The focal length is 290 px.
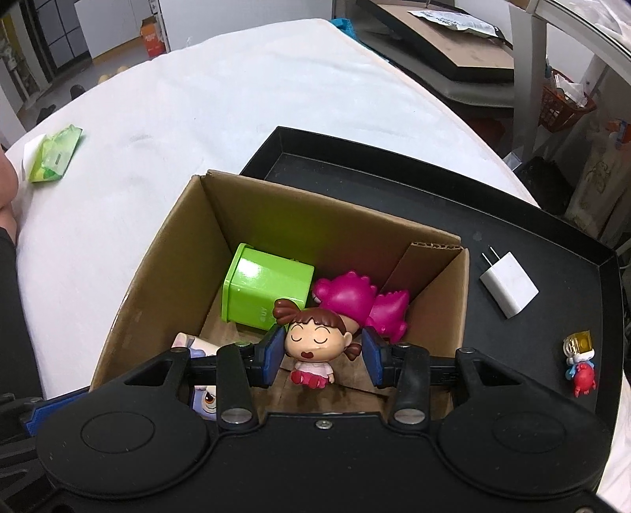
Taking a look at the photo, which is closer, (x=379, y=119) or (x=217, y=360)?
(x=217, y=360)

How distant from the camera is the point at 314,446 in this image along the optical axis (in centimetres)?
4.8

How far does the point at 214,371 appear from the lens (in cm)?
8.5

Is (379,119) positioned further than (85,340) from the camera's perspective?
Yes

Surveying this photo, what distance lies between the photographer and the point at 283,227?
0.166 m

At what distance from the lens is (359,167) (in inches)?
10.77

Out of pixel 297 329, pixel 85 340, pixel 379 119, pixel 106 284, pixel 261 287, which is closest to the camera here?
pixel 297 329

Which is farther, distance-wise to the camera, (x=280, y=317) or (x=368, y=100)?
(x=368, y=100)

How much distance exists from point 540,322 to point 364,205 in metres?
0.198

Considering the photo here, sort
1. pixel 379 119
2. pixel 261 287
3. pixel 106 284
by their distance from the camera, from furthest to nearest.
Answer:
1. pixel 379 119
2. pixel 106 284
3. pixel 261 287

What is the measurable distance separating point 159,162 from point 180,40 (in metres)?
1.302

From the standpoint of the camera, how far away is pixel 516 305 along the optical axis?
19.7cm

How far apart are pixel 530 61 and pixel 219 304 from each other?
473 millimetres

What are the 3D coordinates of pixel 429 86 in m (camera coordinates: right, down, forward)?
(0.182, -0.300, 0.422)

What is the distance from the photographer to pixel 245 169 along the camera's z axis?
0.238m

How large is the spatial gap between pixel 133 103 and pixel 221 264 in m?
0.396

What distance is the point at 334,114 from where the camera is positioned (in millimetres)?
324

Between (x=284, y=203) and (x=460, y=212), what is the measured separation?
186mm

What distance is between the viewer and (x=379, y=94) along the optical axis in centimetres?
34.9

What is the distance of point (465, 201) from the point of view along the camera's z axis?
0.256 metres

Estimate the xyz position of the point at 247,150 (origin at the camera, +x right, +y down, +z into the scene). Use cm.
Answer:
(-8.1, -11.7, 29.1)

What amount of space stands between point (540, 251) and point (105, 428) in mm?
335

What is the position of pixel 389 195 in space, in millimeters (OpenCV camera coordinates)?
(60, -61, 265)
